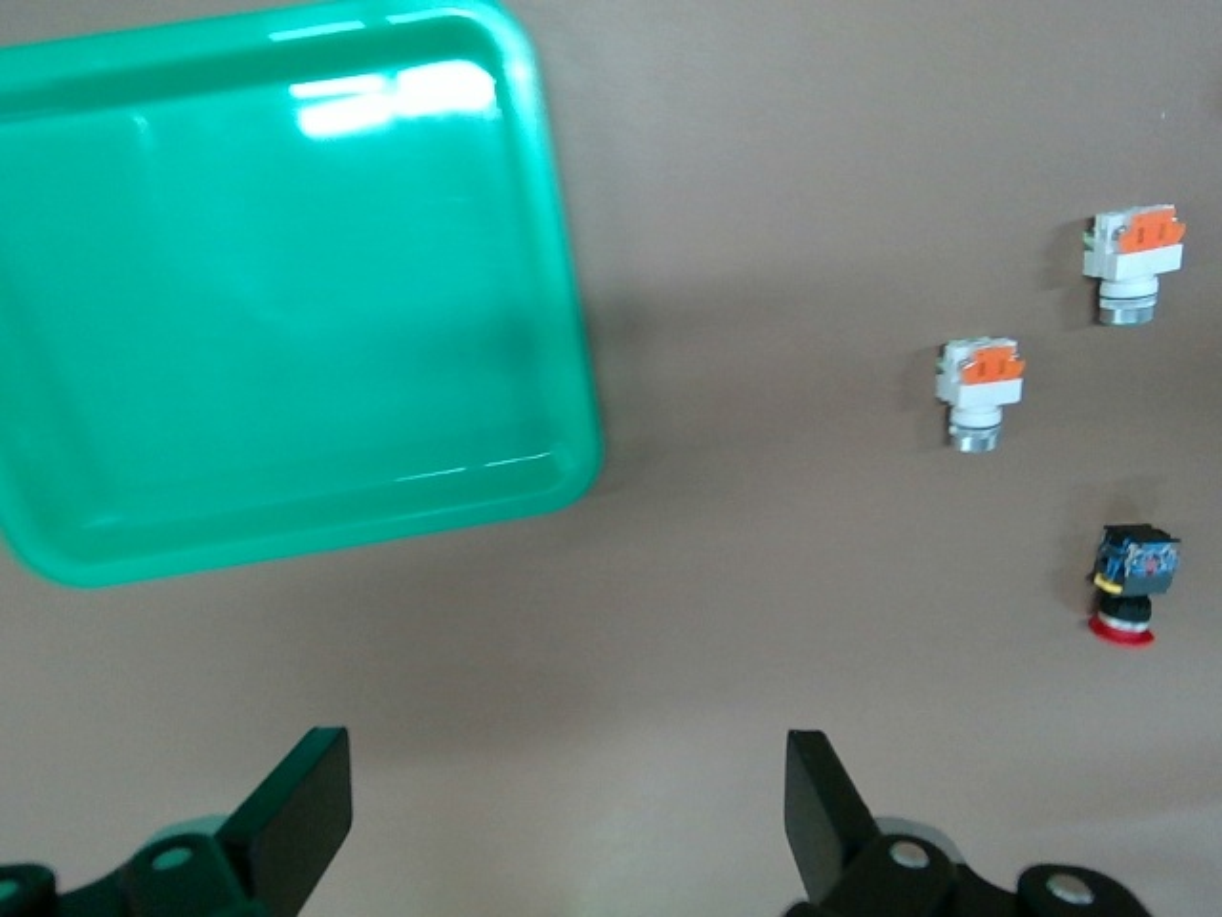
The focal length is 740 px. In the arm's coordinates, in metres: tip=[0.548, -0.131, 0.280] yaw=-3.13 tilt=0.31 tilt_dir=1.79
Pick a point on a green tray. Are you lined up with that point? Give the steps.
Green tray: pixel (291, 316)
Spot straight below the gripper: (565, 396)
Error right in the image ≈ -0.147 m
Error up in the image ≈ 0.047 m
Image right, in the arm's axes = (cos(yaw), sin(yaw)) = (cos(-3.13), sin(-3.13)) = (-1.000, -0.012)
Image up, in the arm's axes = (-sin(yaw), cos(yaw)) = (0.012, -1.000)
Move = error right × image right + error up × image up = -0.147 × (-1.000, -0.012) + 0.047 × (0.012, -1.000) = (0.148, -0.045) m
Target = tip + move = (0.548, -0.131) + (0.148, -0.045) = (0.696, -0.176) m
Distance to move = √(0.148² + (-0.045)²) = 0.155 m
Lined up (within 0.02 m)? 0.155 ≥ 0.02, so no
